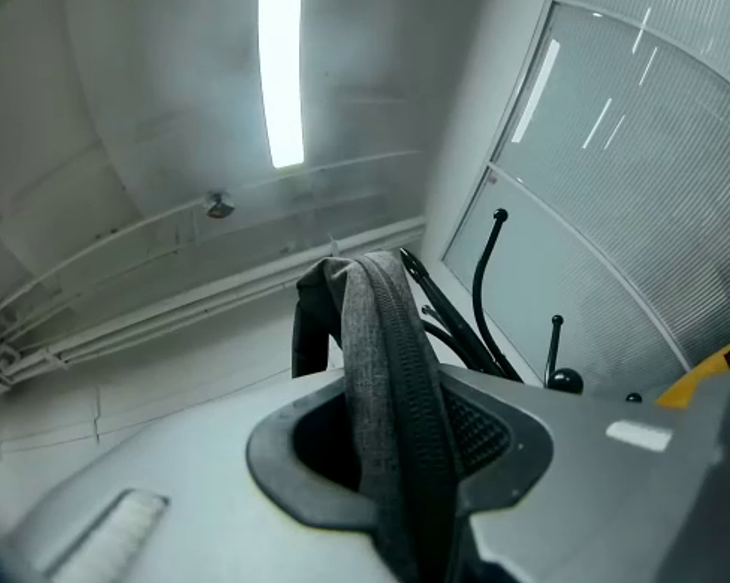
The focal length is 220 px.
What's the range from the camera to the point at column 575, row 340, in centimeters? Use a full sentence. Looking through the camera, the point at column 575, row 340 is about 110.0 cm away.
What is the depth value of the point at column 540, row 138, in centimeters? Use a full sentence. The point at column 540, row 138 lies at roughly 82.5 cm from the camera.
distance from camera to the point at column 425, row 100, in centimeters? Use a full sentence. The point at column 425, row 100 lies at roughly 135.2 cm from the camera.
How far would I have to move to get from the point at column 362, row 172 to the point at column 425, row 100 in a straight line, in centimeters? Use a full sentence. The distance separating the point at column 362, row 172 and the point at column 425, row 100 is roughly 89.9 cm.
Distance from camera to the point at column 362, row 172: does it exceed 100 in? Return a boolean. False
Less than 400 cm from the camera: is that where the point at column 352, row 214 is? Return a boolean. True
